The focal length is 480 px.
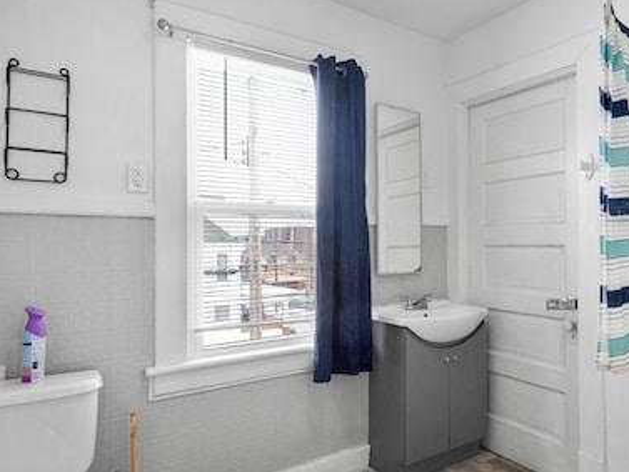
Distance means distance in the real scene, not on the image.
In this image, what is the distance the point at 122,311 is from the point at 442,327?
1.42m

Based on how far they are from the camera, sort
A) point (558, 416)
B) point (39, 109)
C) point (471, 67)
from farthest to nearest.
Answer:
1. point (471, 67)
2. point (558, 416)
3. point (39, 109)

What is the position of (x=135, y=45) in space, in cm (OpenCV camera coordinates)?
(-69, -76, 206)

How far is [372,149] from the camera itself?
2.60 meters

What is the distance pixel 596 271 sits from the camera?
198cm

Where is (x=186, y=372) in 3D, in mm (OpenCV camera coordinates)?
(-503, 556, 2132)

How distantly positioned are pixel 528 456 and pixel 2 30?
2.92m

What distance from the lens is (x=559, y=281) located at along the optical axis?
2.29 m

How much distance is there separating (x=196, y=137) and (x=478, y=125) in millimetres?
1589

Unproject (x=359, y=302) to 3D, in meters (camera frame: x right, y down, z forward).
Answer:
(0.23, 0.32, 2.38)

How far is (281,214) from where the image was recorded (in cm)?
239

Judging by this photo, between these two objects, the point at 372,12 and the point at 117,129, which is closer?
the point at 117,129

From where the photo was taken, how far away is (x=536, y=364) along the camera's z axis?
94.6 inches

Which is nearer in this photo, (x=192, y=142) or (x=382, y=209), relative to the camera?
(x=192, y=142)

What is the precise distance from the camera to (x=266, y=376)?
2.31 meters

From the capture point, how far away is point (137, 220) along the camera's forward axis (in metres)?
2.07

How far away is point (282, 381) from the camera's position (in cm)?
237

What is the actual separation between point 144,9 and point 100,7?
0.15 metres

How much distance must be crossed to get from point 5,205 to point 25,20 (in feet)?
2.18

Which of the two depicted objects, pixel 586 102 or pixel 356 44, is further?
pixel 356 44

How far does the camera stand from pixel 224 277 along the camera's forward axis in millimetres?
2281

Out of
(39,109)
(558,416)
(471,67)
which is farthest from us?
(471,67)

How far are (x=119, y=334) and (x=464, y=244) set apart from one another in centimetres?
185
